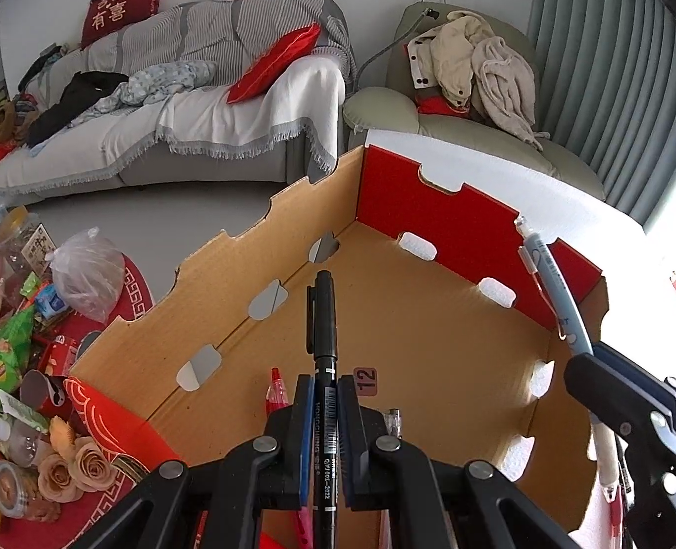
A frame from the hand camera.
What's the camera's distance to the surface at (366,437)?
Approximately 3.1 inches
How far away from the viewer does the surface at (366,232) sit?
Approximately 12.0 inches
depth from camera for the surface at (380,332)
Approximately 9.0 inches
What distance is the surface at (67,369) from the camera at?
Approximately 11.7 inches
